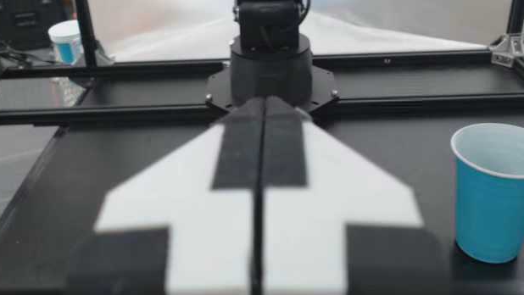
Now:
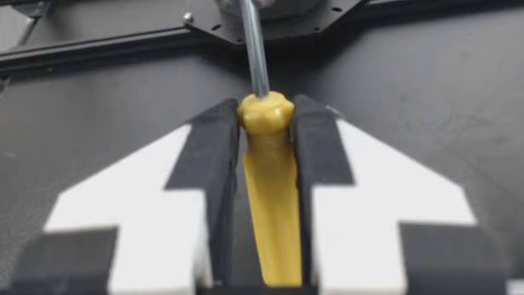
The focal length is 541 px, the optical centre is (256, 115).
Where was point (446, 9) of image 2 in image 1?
[392, 113]
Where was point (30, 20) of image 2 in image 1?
[84, 90]
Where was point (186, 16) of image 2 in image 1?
[207, 96]
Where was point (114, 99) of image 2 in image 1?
[150, 147]
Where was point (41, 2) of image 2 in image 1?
[92, 78]
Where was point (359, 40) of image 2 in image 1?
[328, 126]
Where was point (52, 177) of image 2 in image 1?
[105, 191]
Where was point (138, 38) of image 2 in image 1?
[170, 109]
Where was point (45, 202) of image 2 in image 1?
[100, 206]
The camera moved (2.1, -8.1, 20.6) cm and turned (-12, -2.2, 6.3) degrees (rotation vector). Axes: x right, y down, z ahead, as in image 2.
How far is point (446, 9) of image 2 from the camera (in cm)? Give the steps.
Match in image 1: (392, 113)
Lens distortion: small
Without the rotation = (392, 113) rotated by (12, 2.2, -6.3) degrees = (411, -19)
Shift in x = 411 - 446 = -35 px
Pixels from centre = 411 - 256 = 155 px
Depth = (focal length * move right - pixels from centre * move ahead) / shift = (541 * 2.1 - 155 * 20.6) / (-35) = (1136.1 - 3193) / (-35) = -2056.9 / (-35) = 58.8 cm
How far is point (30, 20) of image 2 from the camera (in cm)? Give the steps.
Match in image 1: (84, 90)
Lens distortion: small
Without the rotation = (84, 90) rotated by (12, 2.2, -6.3) degrees = (94, -7)
Shift in x = 94 - 30 = 64 px
Pixels from centre = 94 - 256 = -162 px
Depth = (focal length * move right - pixels from centre * move ahead) / shift = (541 * 2.1 - (-162) * 20.6) / 64 = (1136.1 - (-3337.2)) / 64 = 4473.3 / 64 = 69.9 cm
